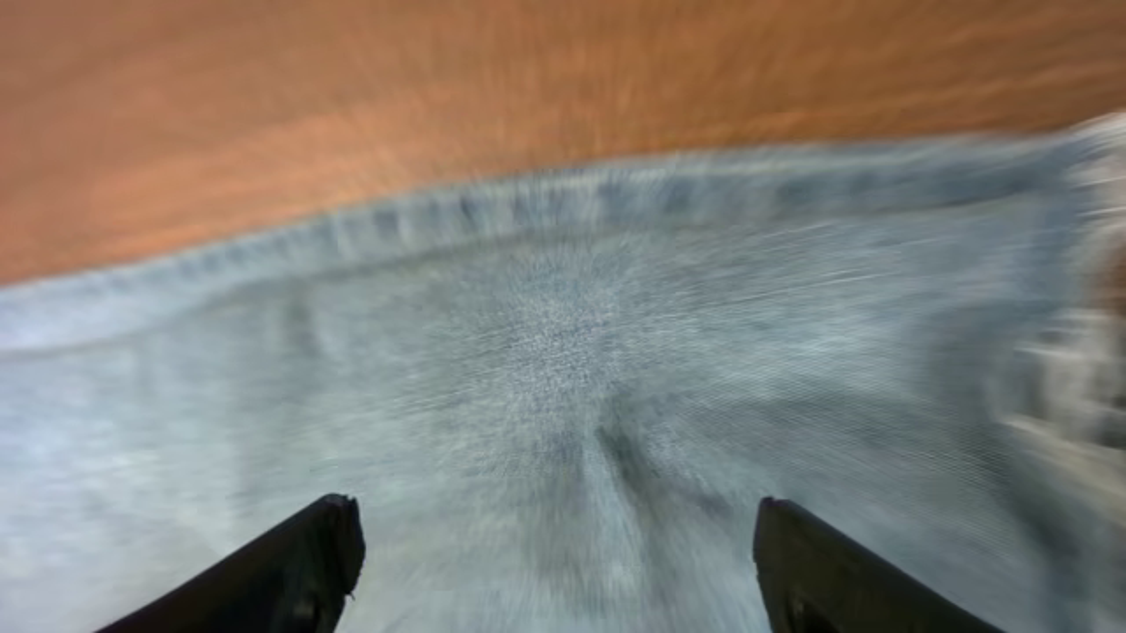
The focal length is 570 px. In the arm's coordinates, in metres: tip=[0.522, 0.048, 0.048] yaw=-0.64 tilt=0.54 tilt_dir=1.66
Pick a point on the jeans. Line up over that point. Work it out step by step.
Jeans: at (569, 357)
Spot straight below the gripper: (641, 442)
Offset right in the image ≈ -0.020 m
Offset up in the image ≈ 0.021 m
Image right, in the arm's axes = (cos(yaw), sin(yaw)) = (cos(-0.64), sin(-0.64)) = (0.802, -0.597)
Image up, in the arm's axes = (-sin(yaw), cos(yaw)) = (0.597, 0.802)
Move = offset right × image right + offset up × image up = -0.020 × (0.802, -0.597) + 0.021 × (0.597, 0.802) = (-0.004, 0.029) m
Goal = tip + move = (0.522, 0.048) + (-0.004, 0.029) = (0.518, 0.077) m
Distance to move = √((-0.004)² + 0.029²) = 0.029 m
Lined up before moving (within 0.02 m)? 0.029 ≥ 0.02, so no
